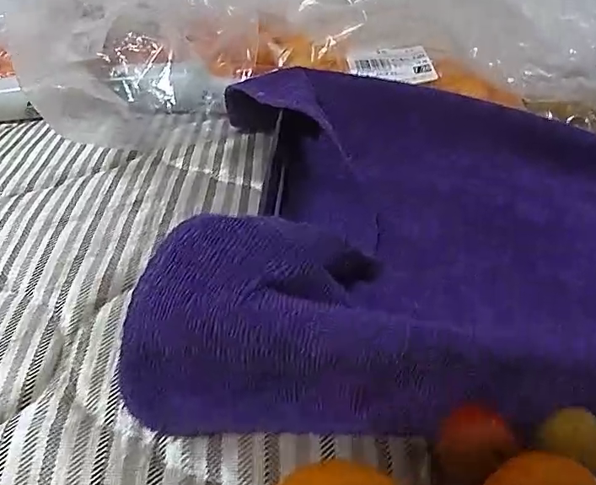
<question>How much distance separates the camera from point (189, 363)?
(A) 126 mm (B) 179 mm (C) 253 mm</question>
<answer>(A)</answer>
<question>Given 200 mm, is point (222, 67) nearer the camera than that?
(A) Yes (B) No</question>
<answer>(B)</answer>
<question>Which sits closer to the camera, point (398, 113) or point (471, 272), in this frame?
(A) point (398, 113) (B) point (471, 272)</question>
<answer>(B)</answer>
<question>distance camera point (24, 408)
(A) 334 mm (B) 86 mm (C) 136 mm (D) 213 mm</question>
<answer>(C)</answer>
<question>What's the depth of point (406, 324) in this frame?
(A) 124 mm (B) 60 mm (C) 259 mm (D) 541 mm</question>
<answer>(A)</answer>
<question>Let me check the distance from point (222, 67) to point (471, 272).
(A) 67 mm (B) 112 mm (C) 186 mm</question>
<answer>(C)</answer>
